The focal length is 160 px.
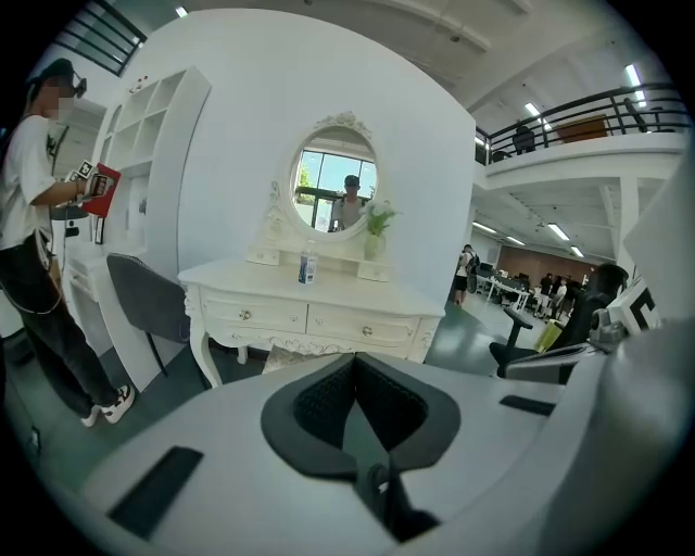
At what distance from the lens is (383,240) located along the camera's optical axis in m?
0.891

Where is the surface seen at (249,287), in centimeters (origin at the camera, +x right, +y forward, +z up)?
(-32.0, 47.2, -3.6)

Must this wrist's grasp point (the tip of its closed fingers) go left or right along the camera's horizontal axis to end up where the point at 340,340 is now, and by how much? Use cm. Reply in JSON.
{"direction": "left", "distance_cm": 4.3}

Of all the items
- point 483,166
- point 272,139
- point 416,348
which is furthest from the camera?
point 483,166

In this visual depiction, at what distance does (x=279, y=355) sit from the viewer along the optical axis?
640 millimetres

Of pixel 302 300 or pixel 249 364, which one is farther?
pixel 249 364

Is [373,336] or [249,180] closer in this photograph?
[373,336]

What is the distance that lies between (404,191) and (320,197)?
1.534ft

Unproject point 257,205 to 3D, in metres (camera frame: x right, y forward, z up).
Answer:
(-0.496, 0.776, 0.376)

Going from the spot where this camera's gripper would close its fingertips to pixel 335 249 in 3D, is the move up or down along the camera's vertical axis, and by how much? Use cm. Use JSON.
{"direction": "up", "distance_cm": 19.2}

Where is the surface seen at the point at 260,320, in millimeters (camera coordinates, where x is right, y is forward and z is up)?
(-307, 507, -153)

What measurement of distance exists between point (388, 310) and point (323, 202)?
2.113 feet

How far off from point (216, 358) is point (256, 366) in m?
0.314

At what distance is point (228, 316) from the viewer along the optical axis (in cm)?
48.1

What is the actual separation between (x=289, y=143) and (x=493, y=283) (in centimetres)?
670.4

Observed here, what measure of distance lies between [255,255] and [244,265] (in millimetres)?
70

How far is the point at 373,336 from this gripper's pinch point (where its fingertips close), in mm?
468

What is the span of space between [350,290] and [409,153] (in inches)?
33.91

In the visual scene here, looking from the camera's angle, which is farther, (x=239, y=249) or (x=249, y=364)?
(x=249, y=364)

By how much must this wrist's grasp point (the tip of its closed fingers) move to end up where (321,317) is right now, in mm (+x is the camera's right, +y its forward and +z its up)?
(-102, 420, -85)

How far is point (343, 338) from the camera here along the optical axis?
1.803 ft

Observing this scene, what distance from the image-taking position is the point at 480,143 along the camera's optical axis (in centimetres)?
241.7

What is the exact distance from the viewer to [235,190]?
738mm

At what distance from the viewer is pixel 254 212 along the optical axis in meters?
0.782

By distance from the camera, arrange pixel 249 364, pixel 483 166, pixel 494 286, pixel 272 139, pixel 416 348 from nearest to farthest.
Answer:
pixel 416 348 < pixel 272 139 < pixel 249 364 < pixel 483 166 < pixel 494 286

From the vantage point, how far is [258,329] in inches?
20.32

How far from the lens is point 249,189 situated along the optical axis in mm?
747
